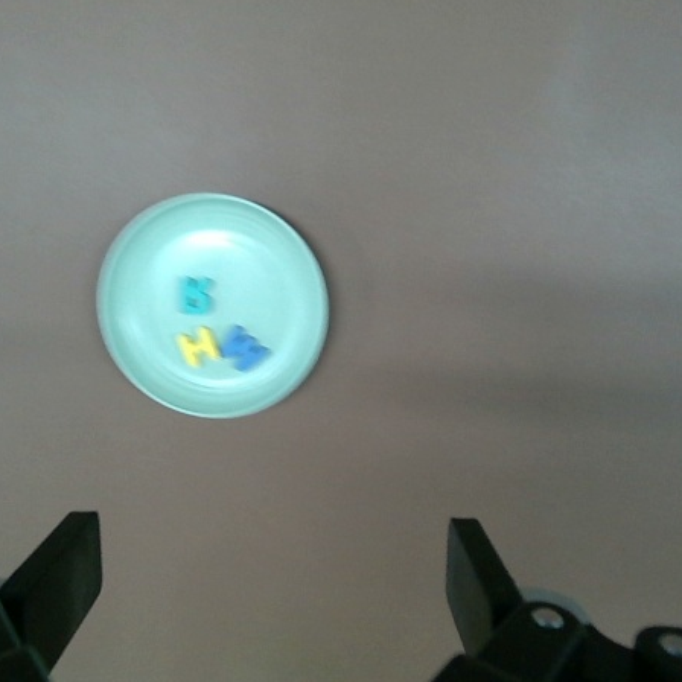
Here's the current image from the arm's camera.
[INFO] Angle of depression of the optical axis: 78 deg
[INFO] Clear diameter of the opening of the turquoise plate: 0.191 m
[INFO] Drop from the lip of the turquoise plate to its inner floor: 0.021 m
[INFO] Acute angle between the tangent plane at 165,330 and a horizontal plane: 1 deg
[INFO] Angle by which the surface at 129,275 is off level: 28 deg
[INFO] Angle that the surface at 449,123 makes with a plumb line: 90 deg
